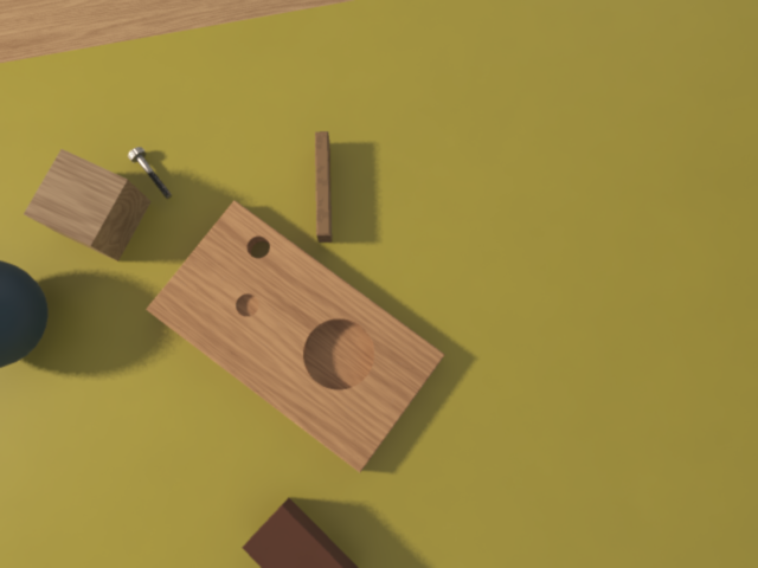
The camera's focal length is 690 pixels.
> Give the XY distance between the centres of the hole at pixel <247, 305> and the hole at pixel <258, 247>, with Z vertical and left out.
~32 millimetres
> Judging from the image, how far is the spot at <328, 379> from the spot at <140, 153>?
~166 millimetres
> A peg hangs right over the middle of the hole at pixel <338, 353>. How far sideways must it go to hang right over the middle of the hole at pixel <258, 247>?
~73 millimetres
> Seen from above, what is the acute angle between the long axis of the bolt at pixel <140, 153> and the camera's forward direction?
~43°
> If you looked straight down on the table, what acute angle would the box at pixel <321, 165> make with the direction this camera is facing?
~6°
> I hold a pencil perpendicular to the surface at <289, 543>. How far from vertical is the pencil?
~0°
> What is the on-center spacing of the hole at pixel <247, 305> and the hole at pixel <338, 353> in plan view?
~56 millimetres
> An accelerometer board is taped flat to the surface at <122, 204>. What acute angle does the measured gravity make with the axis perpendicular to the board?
~90°
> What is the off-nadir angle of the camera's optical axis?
~10°
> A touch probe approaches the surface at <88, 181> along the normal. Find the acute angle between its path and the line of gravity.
~0°
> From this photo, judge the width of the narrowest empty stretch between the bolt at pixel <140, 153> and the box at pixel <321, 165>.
~82 millimetres
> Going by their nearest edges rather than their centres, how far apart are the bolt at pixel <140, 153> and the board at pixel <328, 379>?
~33 millimetres
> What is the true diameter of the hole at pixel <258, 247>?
~13 millimetres
